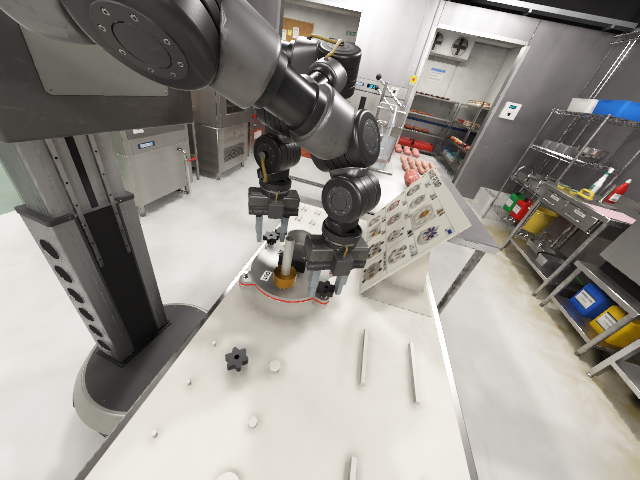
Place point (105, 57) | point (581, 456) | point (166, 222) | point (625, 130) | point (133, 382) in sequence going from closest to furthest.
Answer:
point (105, 57) < point (133, 382) < point (581, 456) < point (166, 222) < point (625, 130)

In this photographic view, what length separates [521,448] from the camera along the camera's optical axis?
3.869 ft

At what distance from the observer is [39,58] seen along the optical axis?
1.110 ft

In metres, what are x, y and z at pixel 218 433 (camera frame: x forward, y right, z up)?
(0.342, -0.146, -0.278)

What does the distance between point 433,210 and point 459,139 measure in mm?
6770

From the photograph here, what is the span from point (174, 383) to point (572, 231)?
3.736 metres

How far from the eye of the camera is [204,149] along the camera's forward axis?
2.781m

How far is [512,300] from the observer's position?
2133 mm

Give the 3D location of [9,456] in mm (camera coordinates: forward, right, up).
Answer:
(850, -1107, -772)

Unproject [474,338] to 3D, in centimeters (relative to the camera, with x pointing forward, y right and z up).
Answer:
(169.3, 109.7, -70.0)

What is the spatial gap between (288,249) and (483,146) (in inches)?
172.51

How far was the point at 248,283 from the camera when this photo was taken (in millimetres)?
499

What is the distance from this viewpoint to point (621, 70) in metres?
2.659

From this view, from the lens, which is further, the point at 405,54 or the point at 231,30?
the point at 405,54

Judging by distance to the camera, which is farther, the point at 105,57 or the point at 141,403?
the point at 105,57

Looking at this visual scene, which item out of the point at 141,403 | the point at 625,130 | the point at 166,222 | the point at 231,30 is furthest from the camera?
the point at 625,130

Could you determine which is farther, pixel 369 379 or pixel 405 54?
pixel 405 54

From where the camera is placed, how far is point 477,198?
12.835 ft

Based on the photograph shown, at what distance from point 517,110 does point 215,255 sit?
430.7 centimetres

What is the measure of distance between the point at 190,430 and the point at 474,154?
4.601 meters

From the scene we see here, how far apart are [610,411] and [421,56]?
4.013 m

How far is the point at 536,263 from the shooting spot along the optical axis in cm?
236.3

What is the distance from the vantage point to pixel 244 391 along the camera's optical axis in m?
0.392
